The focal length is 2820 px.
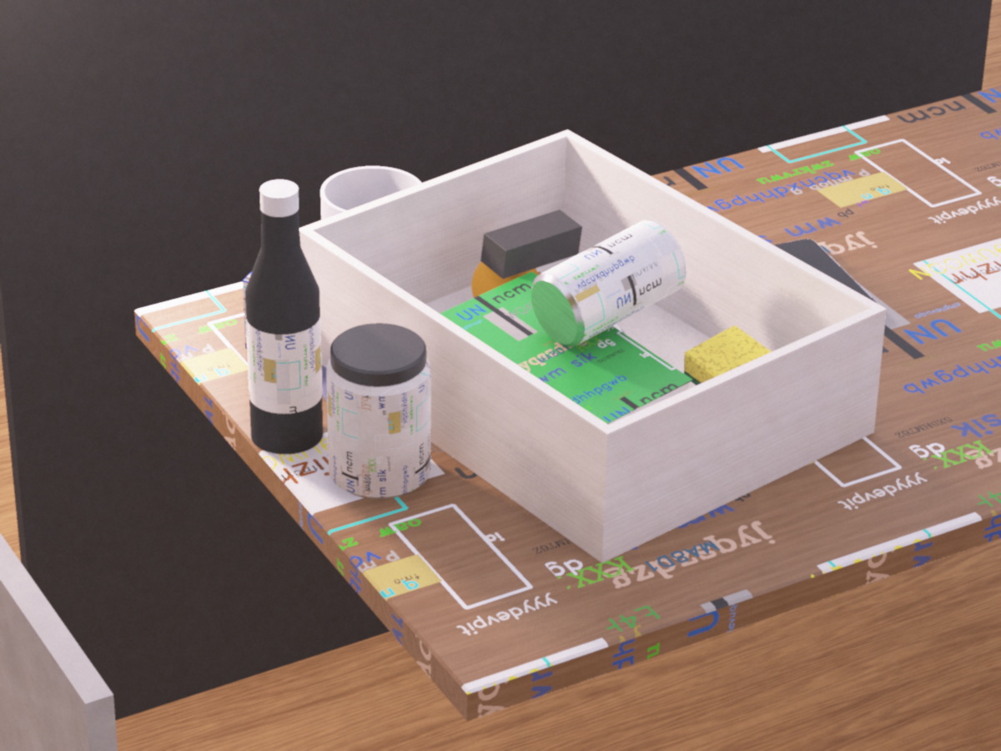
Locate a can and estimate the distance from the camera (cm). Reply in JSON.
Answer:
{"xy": [608, 283], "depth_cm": 232.2}

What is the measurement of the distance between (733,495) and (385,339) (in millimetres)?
306

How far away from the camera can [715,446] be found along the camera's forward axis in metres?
2.222

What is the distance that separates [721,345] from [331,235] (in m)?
0.346

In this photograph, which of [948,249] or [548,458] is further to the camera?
[948,249]

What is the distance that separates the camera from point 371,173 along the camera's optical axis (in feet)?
8.303

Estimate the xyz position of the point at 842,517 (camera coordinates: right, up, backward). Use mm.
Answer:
(273, -113, -2250)

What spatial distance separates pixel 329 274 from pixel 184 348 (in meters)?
0.167

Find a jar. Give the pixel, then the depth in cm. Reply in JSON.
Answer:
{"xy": [379, 410], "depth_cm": 221.1}

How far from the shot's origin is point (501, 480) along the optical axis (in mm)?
2267

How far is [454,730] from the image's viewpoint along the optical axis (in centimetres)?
317.8

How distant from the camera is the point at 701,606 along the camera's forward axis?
84.57 inches

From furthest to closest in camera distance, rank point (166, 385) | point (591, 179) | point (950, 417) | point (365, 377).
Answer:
1. point (166, 385)
2. point (591, 179)
3. point (950, 417)
4. point (365, 377)

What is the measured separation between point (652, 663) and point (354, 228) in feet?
3.370

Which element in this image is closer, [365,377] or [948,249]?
[365,377]

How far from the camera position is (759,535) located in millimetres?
2228

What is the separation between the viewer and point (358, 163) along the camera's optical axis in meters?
2.982

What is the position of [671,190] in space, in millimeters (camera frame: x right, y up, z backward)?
(149, 161, -2456)

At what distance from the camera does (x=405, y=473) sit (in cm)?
225.1
